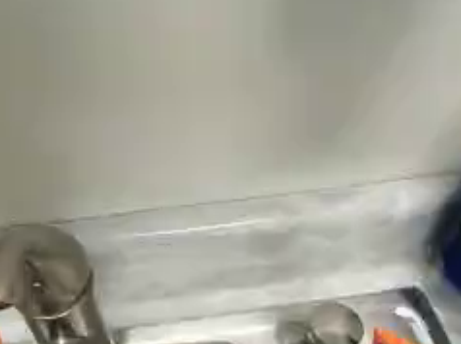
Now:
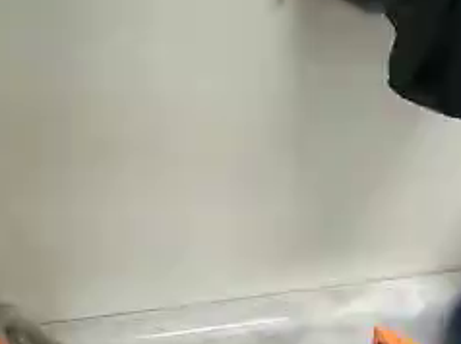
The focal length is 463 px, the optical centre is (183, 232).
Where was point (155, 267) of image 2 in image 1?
[152, 165]
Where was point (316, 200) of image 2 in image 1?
[310, 94]
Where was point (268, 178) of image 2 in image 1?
[262, 70]
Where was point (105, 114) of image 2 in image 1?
out of view
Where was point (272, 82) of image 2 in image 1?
out of view
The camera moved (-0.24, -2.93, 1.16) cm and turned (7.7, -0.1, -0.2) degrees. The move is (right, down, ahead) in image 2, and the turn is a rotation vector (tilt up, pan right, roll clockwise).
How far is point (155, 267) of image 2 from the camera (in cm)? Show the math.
In image 1: (152, 165)
Lens distortion: small
Corrected for the turn = (152, 165) rotated by (-7.7, 0.1, 0.2) degrees = (153, 228)
Disparity in y = 228 - 267 = -39 px
Pixels from centre = 228 - 232 = -4 px
Depth = (focal length × move down - pixels from centre × move ahead) / disparity = (463 × (-2.93) - (-4) × 1.16) / (-39) = (-1356.59 - (-4.64)) / (-39) = -1351.95 / (-39) = 34.7 cm
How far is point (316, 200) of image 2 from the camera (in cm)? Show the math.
In image 1: (310, 94)
Lens distortion: small
Corrected for the turn = (310, 94) rotated by (-7.7, 0.1, 0.2) degrees = (307, 160)
Disparity in y = 160 - 200 = -40 px
Pixels from centre = 160 - 232 = -72 px
Depth = (focal length × move down - pixels from centre × move ahead) / disparity = (463 × (-2.93) - (-72) × 1.16) / (-40) = (-1356.59 - (-83.52)) / (-40) = -1273.07 / (-40) = 31.8 cm
